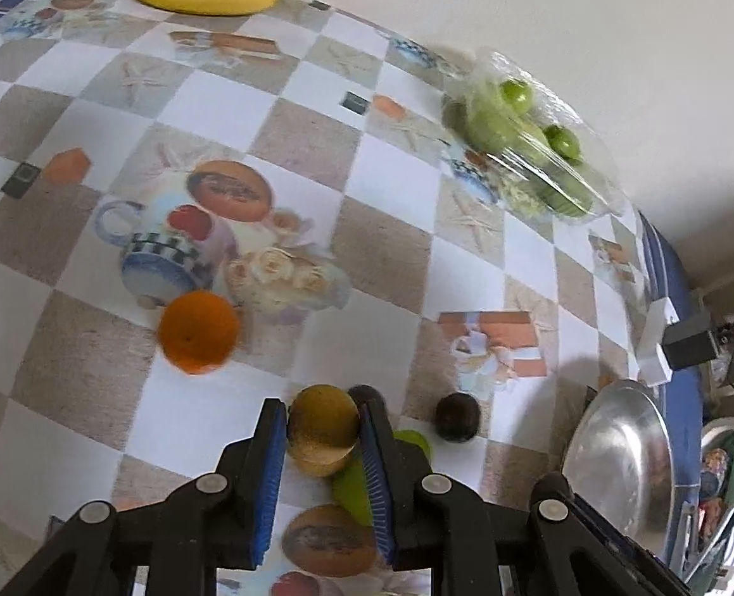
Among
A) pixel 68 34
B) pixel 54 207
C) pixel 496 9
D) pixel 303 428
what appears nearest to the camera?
pixel 303 428

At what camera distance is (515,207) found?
12.67 inches

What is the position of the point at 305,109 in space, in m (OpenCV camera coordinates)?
(-0.041, -0.138, 0.257)

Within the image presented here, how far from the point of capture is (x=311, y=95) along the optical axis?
0.870ft

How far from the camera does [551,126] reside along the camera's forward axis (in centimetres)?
36.7

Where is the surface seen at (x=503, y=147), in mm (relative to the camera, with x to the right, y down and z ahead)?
(122, -131, 309)

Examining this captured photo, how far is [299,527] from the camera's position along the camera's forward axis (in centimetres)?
16.7

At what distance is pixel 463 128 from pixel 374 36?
0.139m

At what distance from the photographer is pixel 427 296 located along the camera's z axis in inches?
9.64

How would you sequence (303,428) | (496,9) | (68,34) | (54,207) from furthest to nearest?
(496,9), (68,34), (54,207), (303,428)

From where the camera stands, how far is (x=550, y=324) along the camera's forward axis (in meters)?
0.292

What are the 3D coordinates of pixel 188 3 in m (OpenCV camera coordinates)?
(-0.144, -0.261, 0.240)

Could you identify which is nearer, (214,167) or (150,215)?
(150,215)

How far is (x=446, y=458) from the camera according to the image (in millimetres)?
214

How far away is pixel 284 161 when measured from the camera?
234mm

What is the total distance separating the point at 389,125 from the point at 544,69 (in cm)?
24.6

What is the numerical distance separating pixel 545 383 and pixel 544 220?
0.156m

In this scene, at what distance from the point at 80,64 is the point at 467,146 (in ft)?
1.079

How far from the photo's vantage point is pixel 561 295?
31.2 cm

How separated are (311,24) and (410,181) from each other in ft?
0.666

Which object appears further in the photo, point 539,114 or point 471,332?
point 539,114

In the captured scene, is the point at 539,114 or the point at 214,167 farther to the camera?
the point at 539,114

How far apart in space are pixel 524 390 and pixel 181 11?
1.380ft
